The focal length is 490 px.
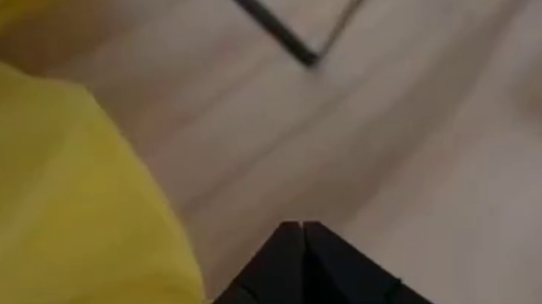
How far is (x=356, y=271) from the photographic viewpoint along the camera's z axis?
0.08 m

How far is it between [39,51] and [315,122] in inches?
5.24

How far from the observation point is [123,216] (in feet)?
0.58

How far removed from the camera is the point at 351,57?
0.28 m

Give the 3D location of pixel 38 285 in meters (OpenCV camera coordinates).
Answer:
(-0.076, 0.044, 0.155)

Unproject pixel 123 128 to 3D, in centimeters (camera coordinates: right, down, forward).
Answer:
(-6.4, -1.0, 20.8)

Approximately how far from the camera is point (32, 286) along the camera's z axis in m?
0.15

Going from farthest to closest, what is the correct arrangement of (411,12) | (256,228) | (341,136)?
1. (411,12)
2. (341,136)
3. (256,228)

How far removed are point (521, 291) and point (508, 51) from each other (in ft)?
0.59

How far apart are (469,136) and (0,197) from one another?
0.806ft

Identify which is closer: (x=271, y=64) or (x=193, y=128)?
(x=193, y=128)

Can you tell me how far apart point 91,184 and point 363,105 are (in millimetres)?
154

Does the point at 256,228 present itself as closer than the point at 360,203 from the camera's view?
Yes

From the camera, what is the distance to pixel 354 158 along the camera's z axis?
24.7 cm

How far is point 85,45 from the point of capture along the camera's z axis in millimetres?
221

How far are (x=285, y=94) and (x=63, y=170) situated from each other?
123 mm

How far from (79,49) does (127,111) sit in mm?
37

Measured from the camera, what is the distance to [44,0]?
0.714ft

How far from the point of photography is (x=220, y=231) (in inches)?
7.90

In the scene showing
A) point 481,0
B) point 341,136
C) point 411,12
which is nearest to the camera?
point 341,136

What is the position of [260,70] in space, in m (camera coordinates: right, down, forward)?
(-0.006, -0.042, 0.252)

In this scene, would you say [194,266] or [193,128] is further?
[193,128]

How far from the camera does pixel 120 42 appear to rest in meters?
0.23
